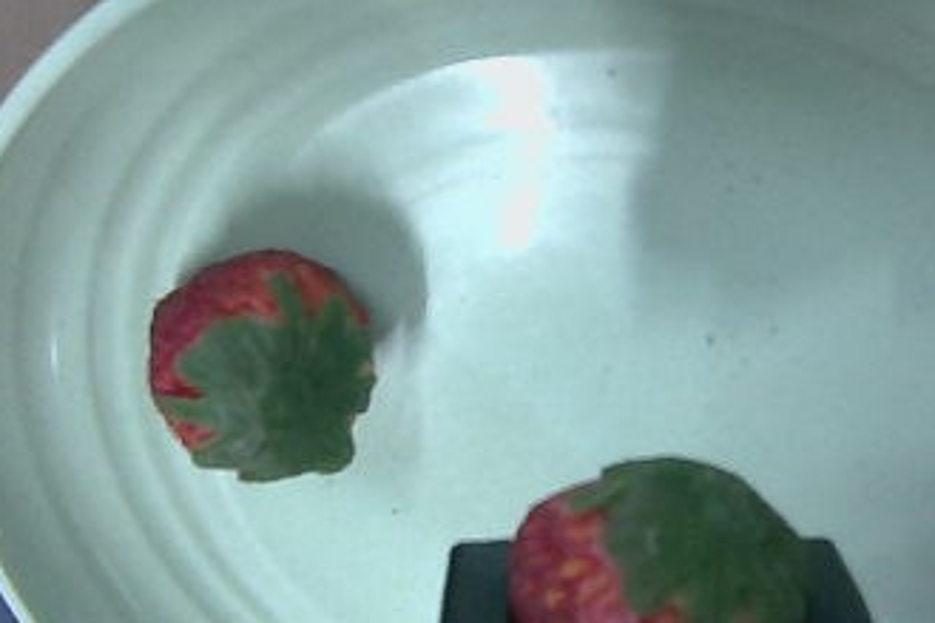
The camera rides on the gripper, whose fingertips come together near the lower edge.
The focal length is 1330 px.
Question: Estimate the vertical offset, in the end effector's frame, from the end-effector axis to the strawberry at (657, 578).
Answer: A correction of 1.7 centimetres up.

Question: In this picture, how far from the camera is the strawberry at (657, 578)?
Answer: Estimated at 12.7 centimetres.

